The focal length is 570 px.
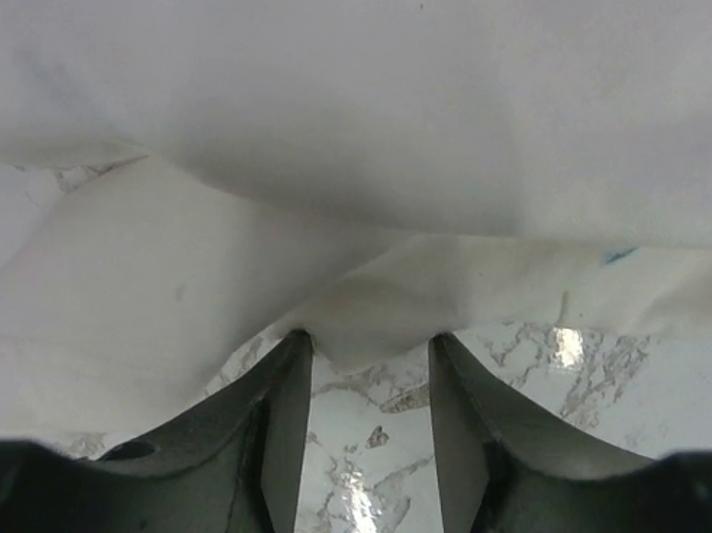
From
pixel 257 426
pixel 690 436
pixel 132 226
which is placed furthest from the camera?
pixel 690 436

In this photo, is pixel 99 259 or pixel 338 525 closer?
pixel 99 259

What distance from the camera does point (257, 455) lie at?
8.3cm

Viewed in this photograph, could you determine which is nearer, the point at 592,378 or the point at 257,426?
the point at 257,426

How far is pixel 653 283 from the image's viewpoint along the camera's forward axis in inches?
5.54

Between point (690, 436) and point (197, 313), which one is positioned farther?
point (690, 436)

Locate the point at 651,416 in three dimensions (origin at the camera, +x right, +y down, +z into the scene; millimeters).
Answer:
(85, 43, 160)

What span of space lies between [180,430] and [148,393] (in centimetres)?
7.0

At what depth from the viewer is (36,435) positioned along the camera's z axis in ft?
0.569

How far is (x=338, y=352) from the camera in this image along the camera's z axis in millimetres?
158

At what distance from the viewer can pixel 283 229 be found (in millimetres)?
131

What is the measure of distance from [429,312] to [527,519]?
9.6 cm

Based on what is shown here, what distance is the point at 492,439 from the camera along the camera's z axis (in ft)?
0.258

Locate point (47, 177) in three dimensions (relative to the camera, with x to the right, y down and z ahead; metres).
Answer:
(-0.079, -0.023, 0.147)

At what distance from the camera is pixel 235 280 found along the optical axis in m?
0.135

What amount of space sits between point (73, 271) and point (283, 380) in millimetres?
67

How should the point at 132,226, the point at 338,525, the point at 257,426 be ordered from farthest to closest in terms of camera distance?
the point at 338,525
the point at 132,226
the point at 257,426

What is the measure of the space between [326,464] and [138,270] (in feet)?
0.273

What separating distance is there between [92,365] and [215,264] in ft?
0.143

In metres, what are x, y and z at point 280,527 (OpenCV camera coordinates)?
(-0.013, 0.047, 0.101)

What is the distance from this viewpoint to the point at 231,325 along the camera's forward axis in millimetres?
140

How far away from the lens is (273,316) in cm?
14.5

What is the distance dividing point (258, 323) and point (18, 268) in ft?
0.204
